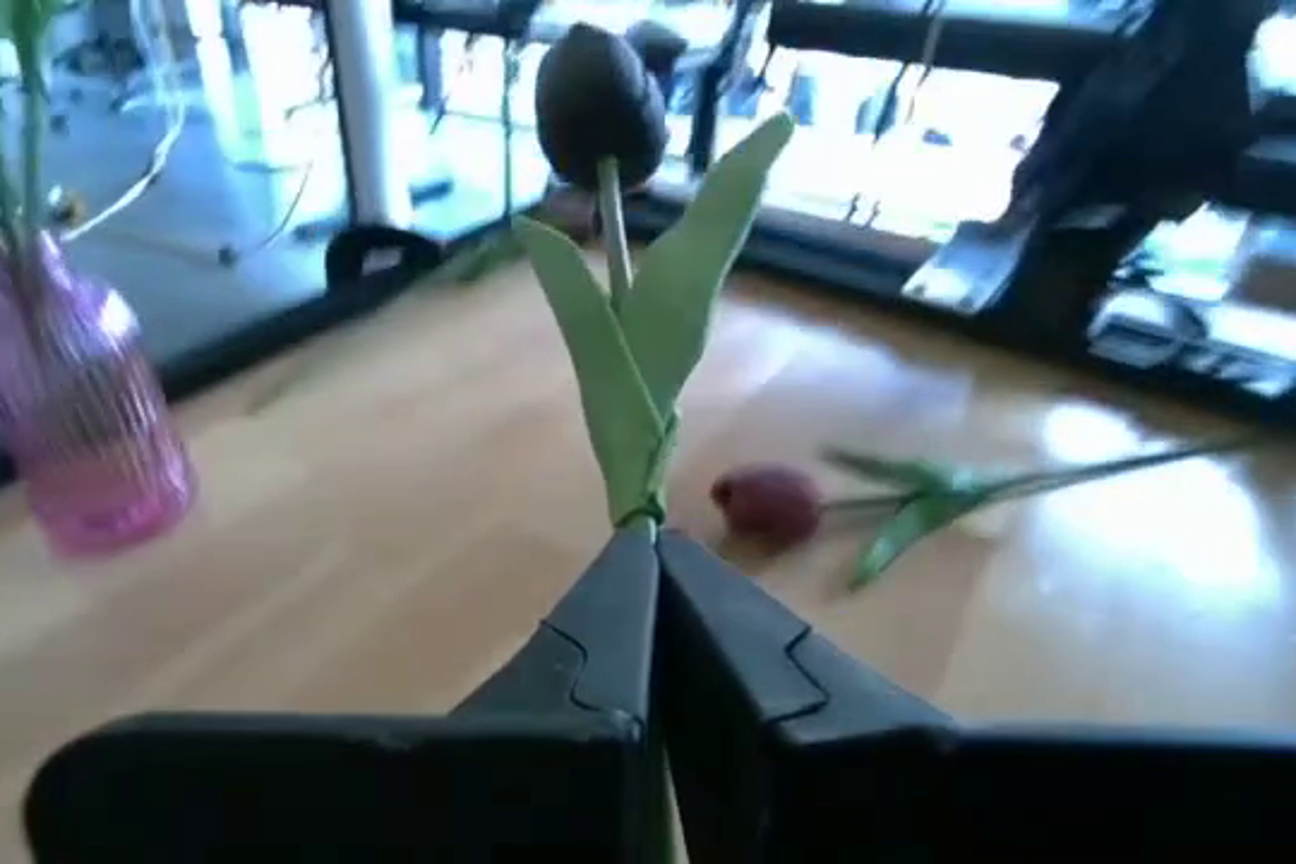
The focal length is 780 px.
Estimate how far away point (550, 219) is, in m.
0.616
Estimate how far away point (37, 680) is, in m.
0.270
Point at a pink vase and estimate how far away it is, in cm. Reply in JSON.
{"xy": [78, 414], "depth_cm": 28.8}
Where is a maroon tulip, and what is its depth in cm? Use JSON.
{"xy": [766, 500], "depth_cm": 33.3}
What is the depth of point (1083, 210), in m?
0.434
